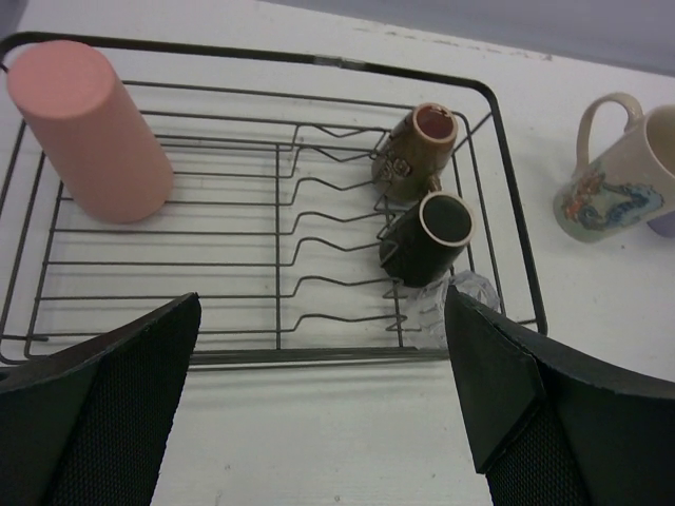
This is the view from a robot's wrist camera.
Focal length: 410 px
Where in the image do you see a black mug, and how far from the camera (in cm)?
=> 427,238, 32.1 centimetres
Where in the image do you see a brown cup, and how far from the camera (in cm)?
=> 417,147, 35.2 centimetres
Give an estimate of the distance between pixel 599,239 and the salmon-pink tumbler at pixel 90,133.
=> 50.3 centimetres.
Pixel 190,222 is how far from the camera?
=> 39.3 centimetres.
